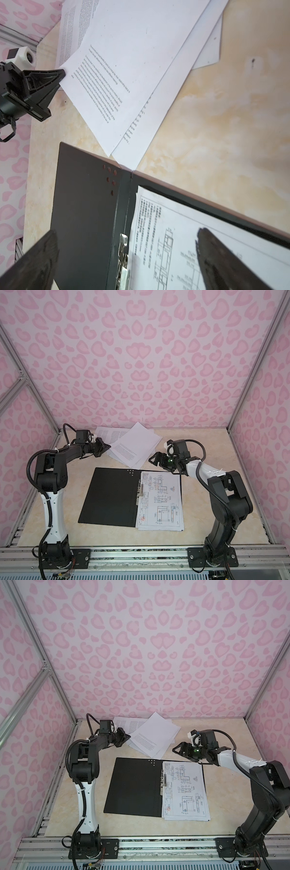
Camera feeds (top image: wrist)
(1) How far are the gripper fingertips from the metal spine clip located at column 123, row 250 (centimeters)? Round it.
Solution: 16 centimeters
